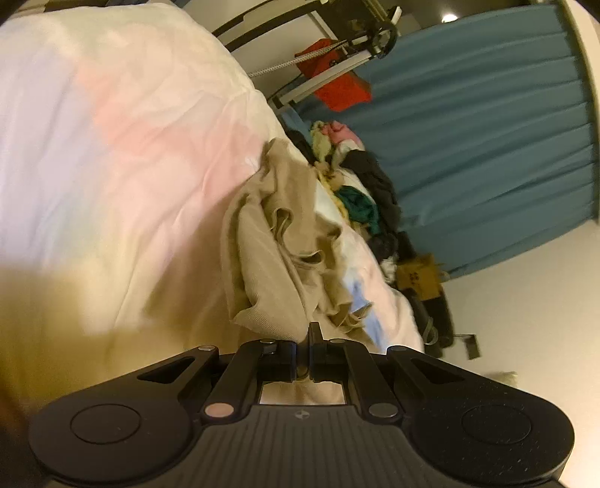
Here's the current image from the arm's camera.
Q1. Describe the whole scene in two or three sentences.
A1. A black gripper is held over a bed with a pale, multicoloured cover, and a crumpled tan cloth lies just in front of it. Behind the cloth is a pile of clothes in several colours. A blue curtain hangs in the background beside a pale wall.

Q2. When you look at this photo, can you tell me which of the two, the blue curtain located at (x=480, y=143) or the bed cover located at (x=124, y=158), is positioned farther away from the camera that took it?
A2. The blue curtain

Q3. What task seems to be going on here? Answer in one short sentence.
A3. The gripper seems to be handling a tan cloth on a bed, perhaps to fold or move it.

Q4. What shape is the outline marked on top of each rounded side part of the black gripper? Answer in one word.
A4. Oval

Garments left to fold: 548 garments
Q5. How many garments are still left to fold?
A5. 548 garments

